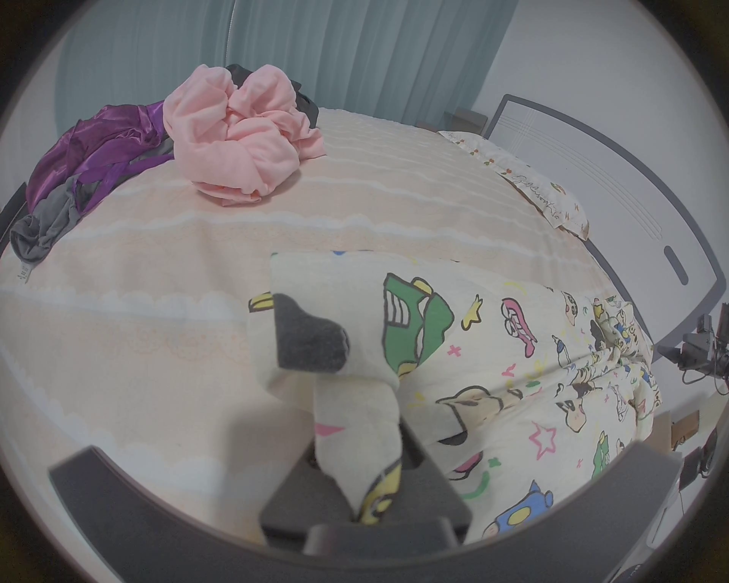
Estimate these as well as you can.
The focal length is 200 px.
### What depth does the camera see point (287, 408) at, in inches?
2.7 inches

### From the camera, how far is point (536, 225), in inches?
12.7 inches

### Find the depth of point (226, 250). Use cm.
10.5 centimeters

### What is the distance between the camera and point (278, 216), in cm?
13.4 centimeters

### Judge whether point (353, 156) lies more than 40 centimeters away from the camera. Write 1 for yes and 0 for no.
0

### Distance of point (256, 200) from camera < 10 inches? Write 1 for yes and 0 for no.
1

